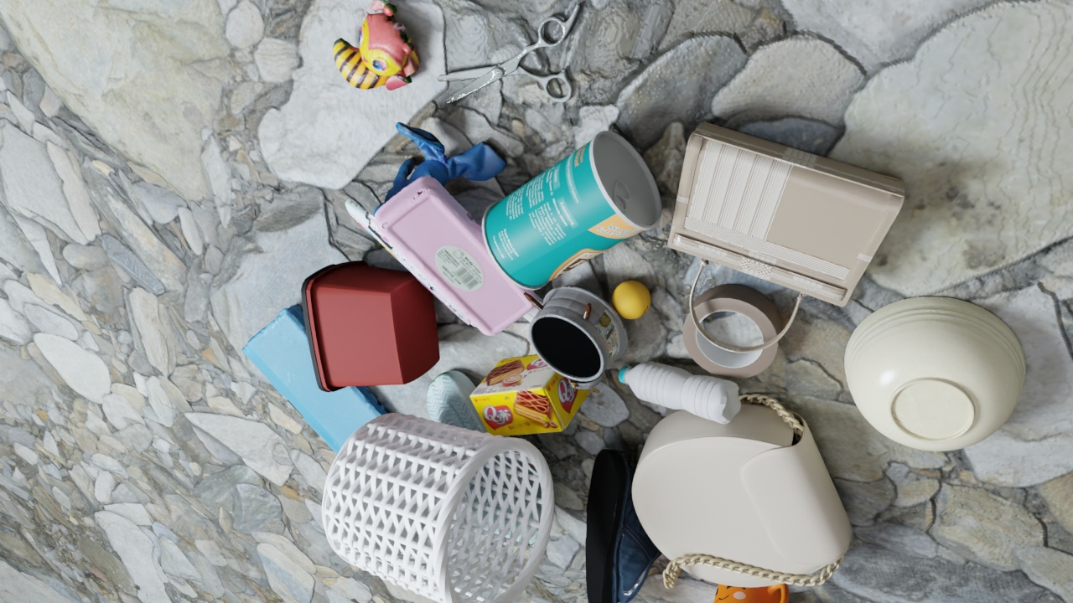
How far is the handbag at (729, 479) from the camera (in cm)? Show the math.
Edge pixels: (632, 498), (840, 498)
Physical size ≈ 22.6 cm
Size in pixels = 840 − 632 = 208 px
Focal length ≈ 770 px
Distance from the camera = focal length × physical size ÷ size in pixels = 770 × 22.6 ÷ 208 = 83.7 cm
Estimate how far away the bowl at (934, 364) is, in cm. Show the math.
Edge pixels: (845, 374), (1025, 374)
Physical size ≈ 16.3 cm
Size in pixels = 1025 − 845 = 180 px
Distance from the camera = focal length × physical size ÷ size in pixels = 770 × 16.3 ÷ 180 = 69.7 cm
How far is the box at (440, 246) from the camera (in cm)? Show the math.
Edge pixels: (346, 201), (534, 312)
Physical size ≈ 23.3 cm
Size in pixels = √((534 − 346)² + (312 − 201)²) = 218 px
Distance from the camera = focal length × physical size ÷ size in pixels = 770 × 23.3 ÷ 218 = 82.3 cm
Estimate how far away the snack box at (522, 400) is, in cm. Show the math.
Edge pixels: (470, 394), (589, 394)
Physical size ≈ 13.7 cm
Size in pixels = 589 − 470 = 119 px
Distance from the camera = focal length × physical size ÷ size in pixels = 770 × 13.7 ÷ 119 = 88.6 cm
